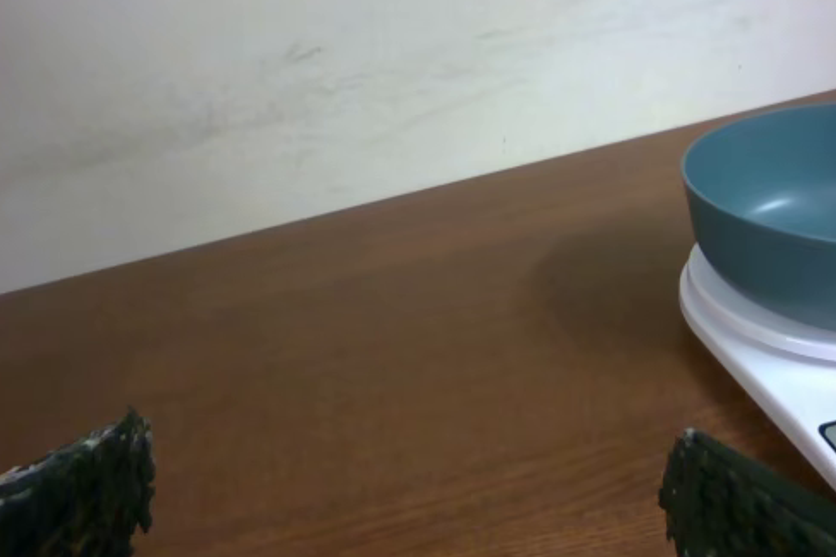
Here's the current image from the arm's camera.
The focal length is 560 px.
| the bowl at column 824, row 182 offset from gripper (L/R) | right by 10 inches |
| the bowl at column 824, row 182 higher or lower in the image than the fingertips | higher |
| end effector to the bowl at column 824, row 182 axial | 10 inches |
